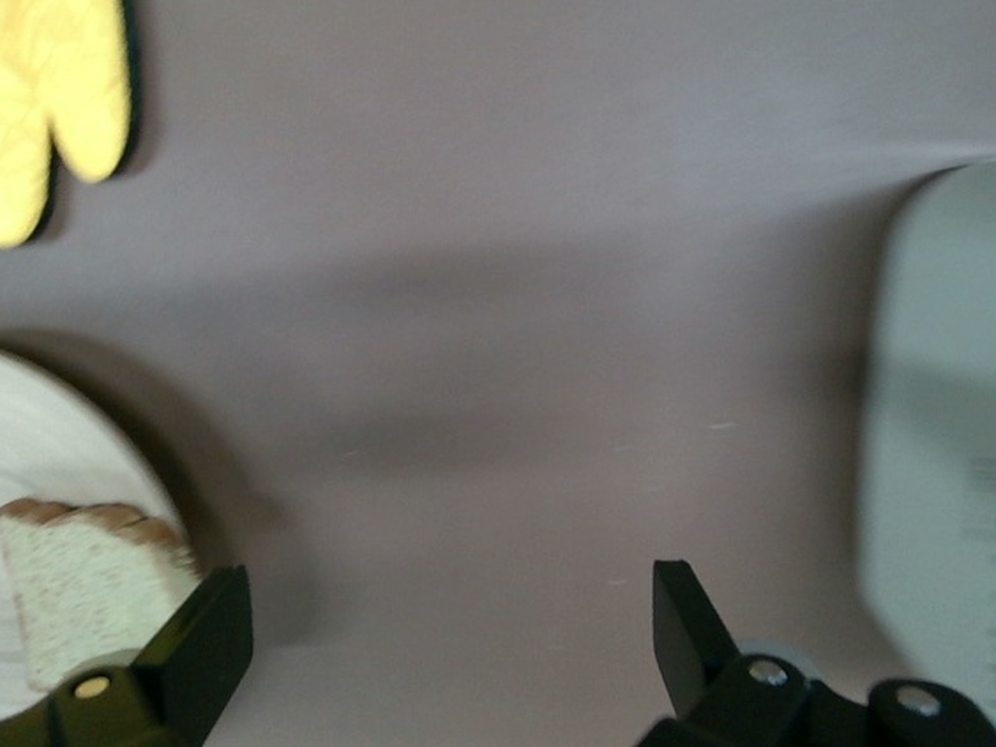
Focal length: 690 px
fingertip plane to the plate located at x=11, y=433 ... 0.236 m.
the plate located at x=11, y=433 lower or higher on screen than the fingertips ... Higher.
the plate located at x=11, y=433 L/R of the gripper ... Left.
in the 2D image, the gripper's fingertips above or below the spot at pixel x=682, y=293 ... Below.
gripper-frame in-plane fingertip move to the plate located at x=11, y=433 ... Left 0.273 m, down 0.031 m.
